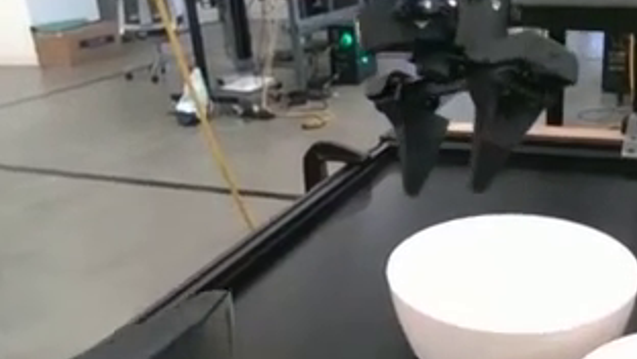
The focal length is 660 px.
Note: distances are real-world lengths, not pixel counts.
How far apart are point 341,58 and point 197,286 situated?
468.4cm

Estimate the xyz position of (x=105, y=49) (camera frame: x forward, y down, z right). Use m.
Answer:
(6.373, -1.168, -1.902)

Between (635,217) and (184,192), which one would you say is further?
(184,192)

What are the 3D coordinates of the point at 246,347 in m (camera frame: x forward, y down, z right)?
(0.472, 0.119, -0.050)

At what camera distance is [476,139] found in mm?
428

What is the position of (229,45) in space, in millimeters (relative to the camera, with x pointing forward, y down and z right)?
(5095, -987, -638)

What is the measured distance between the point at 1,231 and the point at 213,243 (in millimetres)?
1003

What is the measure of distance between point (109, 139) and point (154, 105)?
768 mm

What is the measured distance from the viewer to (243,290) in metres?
0.55

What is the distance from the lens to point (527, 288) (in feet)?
1.43

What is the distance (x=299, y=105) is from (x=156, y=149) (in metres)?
1.16

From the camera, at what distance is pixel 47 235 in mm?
2945

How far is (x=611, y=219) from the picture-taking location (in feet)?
1.94

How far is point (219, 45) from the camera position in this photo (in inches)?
215.15

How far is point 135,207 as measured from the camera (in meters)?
3.15

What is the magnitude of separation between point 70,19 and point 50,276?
14.051 feet

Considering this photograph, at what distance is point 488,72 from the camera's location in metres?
0.41

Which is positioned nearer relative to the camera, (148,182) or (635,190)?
(635,190)

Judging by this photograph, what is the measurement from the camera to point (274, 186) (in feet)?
10.69

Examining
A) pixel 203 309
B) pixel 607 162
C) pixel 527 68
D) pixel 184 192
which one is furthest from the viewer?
pixel 184 192

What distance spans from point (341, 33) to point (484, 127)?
15.568 ft

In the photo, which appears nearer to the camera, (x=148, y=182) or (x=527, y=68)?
(x=527, y=68)

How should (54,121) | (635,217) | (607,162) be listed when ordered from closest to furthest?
(635,217) < (607,162) < (54,121)
